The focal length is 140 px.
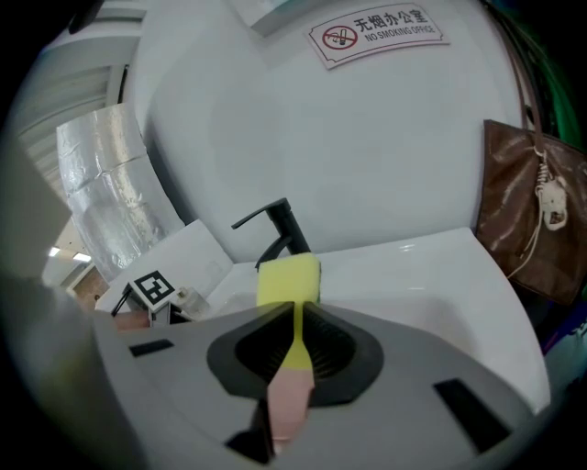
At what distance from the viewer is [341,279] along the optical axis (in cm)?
26.3

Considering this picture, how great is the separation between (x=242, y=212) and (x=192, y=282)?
11.94 inches

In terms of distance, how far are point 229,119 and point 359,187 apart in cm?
35.3

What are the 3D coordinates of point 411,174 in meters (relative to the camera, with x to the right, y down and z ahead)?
(0.213, -0.111, 0.204)

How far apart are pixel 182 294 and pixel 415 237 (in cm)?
60.3

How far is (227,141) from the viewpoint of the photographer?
0.304 meters

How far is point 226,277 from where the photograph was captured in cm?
47.5

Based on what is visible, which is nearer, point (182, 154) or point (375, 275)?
point (375, 275)

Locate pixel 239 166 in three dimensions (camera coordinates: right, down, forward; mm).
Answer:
(-152, -179, 331)

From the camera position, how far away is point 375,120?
18.3 cm

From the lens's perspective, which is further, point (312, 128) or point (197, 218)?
point (197, 218)

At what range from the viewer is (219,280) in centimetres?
46.9

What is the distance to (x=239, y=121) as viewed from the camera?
0.266 m

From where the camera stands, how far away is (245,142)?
11.47 inches

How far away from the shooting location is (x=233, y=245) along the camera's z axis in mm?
505

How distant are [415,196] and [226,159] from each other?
18.30 inches

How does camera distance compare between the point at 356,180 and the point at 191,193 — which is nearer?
the point at 356,180

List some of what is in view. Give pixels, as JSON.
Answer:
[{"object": "scrubber", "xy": [287, 281]}]
